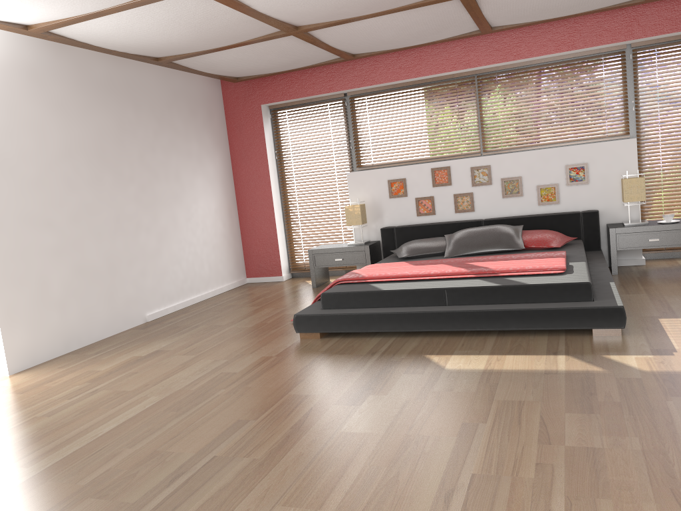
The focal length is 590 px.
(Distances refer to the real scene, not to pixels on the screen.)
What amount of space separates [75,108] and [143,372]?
241 cm

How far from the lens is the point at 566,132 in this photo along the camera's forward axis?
235 inches

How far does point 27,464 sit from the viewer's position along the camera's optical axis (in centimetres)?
264

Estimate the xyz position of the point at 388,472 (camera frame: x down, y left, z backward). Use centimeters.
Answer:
(81, -18, -221)

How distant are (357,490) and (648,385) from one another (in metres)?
1.54

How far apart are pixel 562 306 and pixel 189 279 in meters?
3.95

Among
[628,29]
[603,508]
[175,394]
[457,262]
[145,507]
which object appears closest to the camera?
[603,508]

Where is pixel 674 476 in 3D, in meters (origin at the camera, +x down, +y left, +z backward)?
(0.74, -1.11, -1.97)

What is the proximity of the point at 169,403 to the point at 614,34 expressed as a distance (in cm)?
508

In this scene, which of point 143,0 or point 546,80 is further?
point 546,80

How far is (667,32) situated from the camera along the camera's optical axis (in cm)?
537

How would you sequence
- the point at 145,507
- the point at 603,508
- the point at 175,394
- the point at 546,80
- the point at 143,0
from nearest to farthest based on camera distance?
1. the point at 603,508
2. the point at 145,507
3. the point at 175,394
4. the point at 143,0
5. the point at 546,80

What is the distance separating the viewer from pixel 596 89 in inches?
229

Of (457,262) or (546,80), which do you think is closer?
(457,262)

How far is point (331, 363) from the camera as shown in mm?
3634

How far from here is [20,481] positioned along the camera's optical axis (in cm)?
248

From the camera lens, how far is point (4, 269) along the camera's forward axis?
166 inches

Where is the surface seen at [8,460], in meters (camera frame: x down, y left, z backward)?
(0.94, 1.53, -2.71)

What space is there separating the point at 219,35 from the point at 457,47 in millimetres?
2601

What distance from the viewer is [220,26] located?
14.4 feet

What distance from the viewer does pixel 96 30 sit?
4209 millimetres

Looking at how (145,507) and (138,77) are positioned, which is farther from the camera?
(138,77)

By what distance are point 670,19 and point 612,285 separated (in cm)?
289
